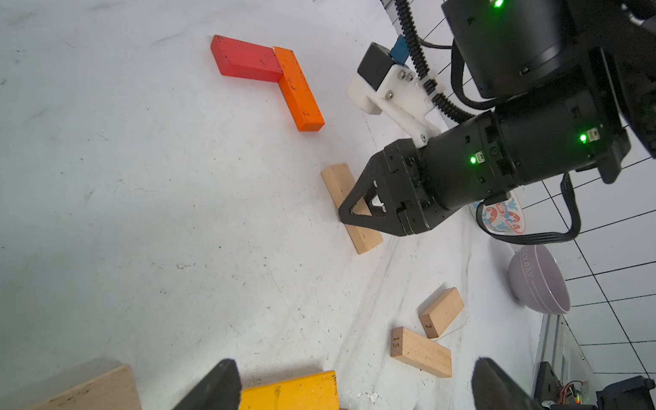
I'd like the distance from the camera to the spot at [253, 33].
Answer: 317 millimeters
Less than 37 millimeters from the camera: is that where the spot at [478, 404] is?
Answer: no
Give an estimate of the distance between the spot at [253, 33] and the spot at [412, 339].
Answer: 337 millimeters
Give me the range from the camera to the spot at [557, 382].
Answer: 424 millimeters
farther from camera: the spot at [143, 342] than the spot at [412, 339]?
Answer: no
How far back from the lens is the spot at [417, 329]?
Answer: 296 millimeters
